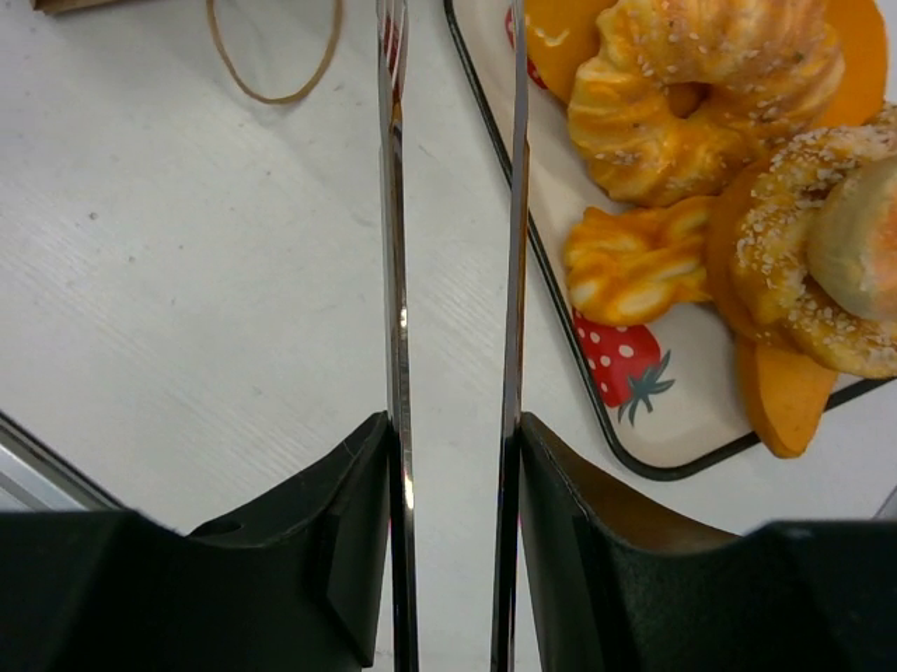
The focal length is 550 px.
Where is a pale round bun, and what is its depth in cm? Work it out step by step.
Position in the image: (851, 245)
Edge pixels: (852, 172), (852, 314)
Size in the image = 314 - 172 = 142 px
Physical size ~ 5.2 cm
Depth = focal length * physical size / size in the image = 550 * 5.2 / 142 = 20.1 cm
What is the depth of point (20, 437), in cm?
30.6
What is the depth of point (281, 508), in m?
0.084
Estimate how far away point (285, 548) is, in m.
0.061
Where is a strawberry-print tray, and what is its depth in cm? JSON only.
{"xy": [659, 378], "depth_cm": 35.6}
